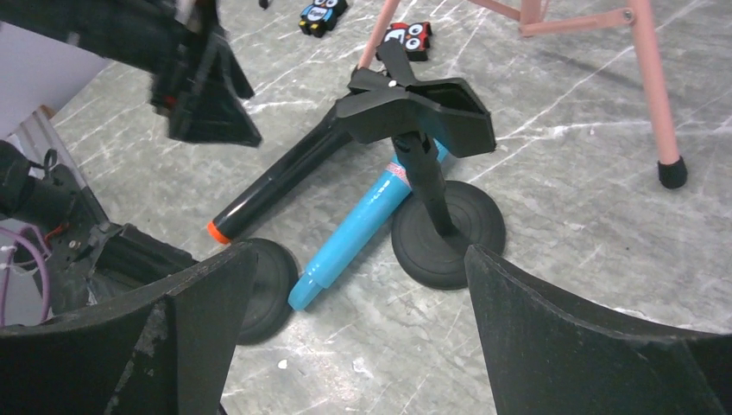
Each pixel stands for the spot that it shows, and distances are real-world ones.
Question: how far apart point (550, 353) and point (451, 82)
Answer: About 4.5 in.

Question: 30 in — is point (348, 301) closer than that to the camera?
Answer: Yep.

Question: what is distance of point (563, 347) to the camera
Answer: About 2.9 in.

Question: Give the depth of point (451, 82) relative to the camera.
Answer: About 6.2 in.

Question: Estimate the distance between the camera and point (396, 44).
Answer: About 7.4 in.

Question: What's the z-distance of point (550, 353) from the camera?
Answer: About 3.1 in.

